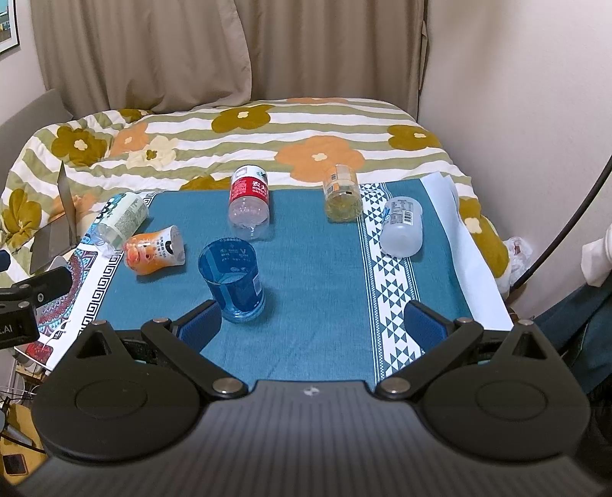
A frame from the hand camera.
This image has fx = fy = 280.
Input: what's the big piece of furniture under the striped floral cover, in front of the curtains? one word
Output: Bed
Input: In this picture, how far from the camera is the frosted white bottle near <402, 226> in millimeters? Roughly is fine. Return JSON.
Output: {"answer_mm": 360}
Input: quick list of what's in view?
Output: A bed with a floral striped cover, a cloth with several bottles, jars and cups on it, curtains, and black robot arms.
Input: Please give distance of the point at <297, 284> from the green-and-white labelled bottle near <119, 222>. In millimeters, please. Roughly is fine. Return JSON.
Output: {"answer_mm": 301}
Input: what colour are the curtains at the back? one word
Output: Beige
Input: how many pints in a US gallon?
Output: 8 pints
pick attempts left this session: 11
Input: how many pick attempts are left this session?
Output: 11 pick attempts
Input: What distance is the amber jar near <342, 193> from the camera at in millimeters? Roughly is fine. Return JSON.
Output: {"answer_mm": 410}
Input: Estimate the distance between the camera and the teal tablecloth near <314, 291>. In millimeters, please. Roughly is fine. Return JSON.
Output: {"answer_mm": 362}
